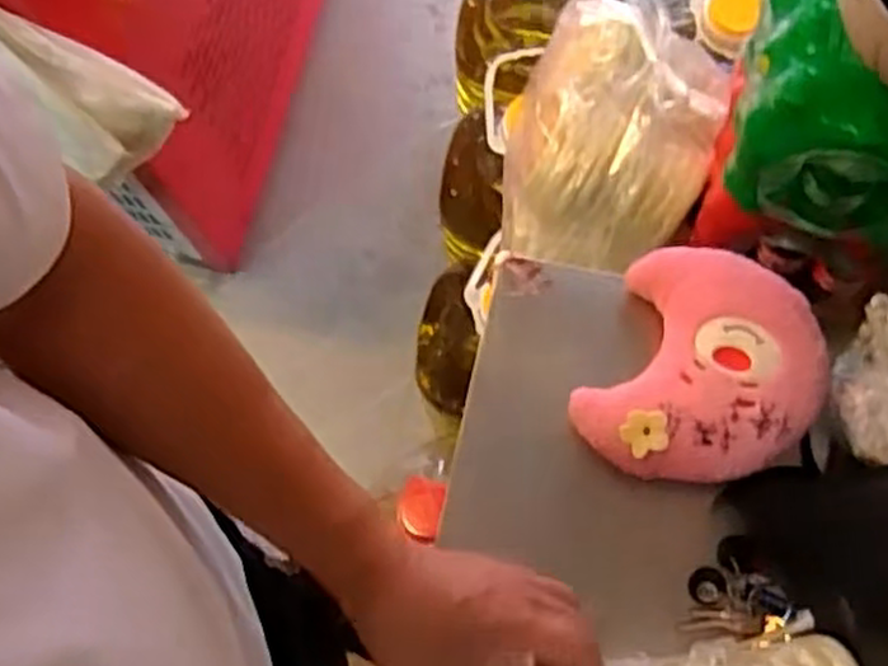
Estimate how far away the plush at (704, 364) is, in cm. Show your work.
Edges: (569, 396), (826, 396)
Actual size ≈ 18.9 cm
Size in pixels = 826 − 569 = 257 px
Focal length ≈ 910 px
Depth = focal length × actual size / size in pixels = 910 × 18.9 / 257 = 66.9 cm
